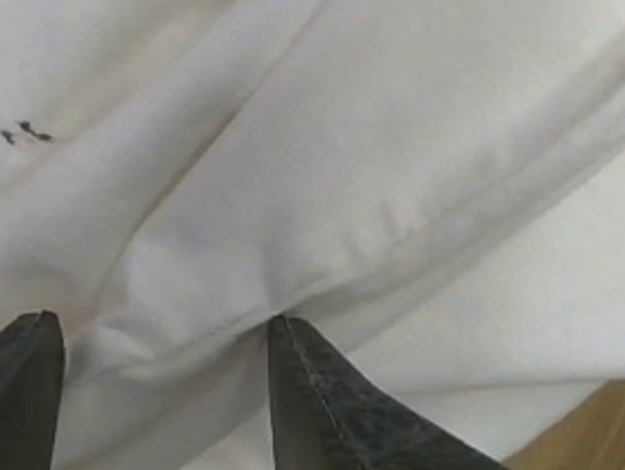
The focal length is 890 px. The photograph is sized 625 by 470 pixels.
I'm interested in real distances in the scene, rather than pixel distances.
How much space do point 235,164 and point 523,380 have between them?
6.8 centimetres

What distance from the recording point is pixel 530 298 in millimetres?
157

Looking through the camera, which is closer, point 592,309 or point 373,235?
point 373,235

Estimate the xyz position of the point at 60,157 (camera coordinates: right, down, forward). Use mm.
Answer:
(-41, -12, 139)

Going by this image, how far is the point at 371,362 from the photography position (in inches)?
6.32

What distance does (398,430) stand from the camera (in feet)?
0.311

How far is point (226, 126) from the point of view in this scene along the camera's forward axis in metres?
0.137

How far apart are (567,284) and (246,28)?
7.0 cm

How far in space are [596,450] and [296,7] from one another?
155 mm

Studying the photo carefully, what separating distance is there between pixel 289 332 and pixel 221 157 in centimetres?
2.8

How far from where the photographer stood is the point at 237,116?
135 millimetres

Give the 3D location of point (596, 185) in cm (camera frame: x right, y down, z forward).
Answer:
(4.6, -0.8, 15.3)

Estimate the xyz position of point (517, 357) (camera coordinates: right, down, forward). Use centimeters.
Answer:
(3.5, 2.1, 16.1)

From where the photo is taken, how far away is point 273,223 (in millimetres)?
136

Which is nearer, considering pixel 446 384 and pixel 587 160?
pixel 587 160

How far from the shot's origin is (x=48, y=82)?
14.1cm

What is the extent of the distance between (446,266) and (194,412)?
0.167ft

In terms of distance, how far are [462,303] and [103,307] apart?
0.061m

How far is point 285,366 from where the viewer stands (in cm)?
12.3

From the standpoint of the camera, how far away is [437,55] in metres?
0.132

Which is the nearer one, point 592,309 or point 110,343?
point 110,343
